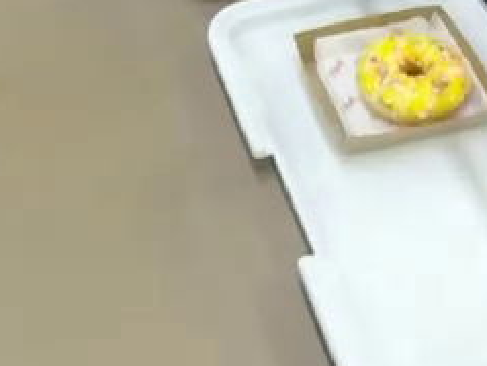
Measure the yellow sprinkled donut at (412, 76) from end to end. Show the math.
Actual span ≈ 9.3 cm
Edge pixels: (359, 79), (469, 79)
Apparent span = 469 - 359 = 110 px
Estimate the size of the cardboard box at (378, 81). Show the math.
Actual span ≈ 14.9 cm
Edge pixels: (314, 95), (480, 59)
Apparent span = √((480 - 314)² + (95 - 59)²) = 170 px
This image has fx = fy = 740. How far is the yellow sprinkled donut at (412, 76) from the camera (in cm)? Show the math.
Distance = focal length · actual span / apparent span = 740 · 9.3 / 110 = 62.6 cm
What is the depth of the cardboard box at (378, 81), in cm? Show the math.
Distance = focal length · actual span / apparent span = 740 · 14.9 / 170 = 64.9 cm
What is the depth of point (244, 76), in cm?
62.4
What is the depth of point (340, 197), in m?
0.57
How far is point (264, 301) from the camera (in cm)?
53.1
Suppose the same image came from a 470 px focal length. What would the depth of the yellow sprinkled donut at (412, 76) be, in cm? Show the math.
Distance = focal length · actual span / apparent span = 470 · 9.3 / 110 = 39.7 cm
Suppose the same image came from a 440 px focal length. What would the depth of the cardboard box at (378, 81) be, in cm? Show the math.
Distance = focal length · actual span / apparent span = 440 · 14.9 / 170 = 38.6 cm
